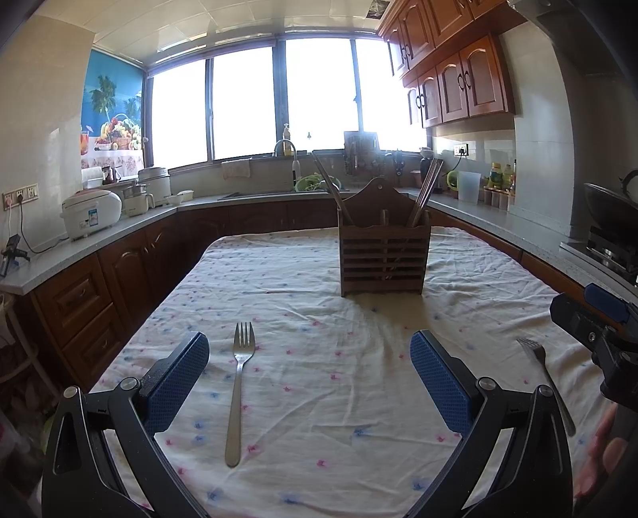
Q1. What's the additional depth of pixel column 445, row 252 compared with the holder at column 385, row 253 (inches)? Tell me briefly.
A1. Roughly 7.1 inches farther from the camera.

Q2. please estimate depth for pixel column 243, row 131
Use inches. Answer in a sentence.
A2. It's 74.5 inches away.

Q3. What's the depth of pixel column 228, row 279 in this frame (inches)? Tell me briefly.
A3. 18.7 inches, roughly.

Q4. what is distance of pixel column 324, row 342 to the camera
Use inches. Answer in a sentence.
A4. That's 11.5 inches.

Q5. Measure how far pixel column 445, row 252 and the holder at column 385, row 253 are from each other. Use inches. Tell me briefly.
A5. Around 11.4 inches.

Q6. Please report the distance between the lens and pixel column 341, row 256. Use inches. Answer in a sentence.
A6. That's 14.7 inches.

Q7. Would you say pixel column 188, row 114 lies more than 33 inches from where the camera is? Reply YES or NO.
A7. YES

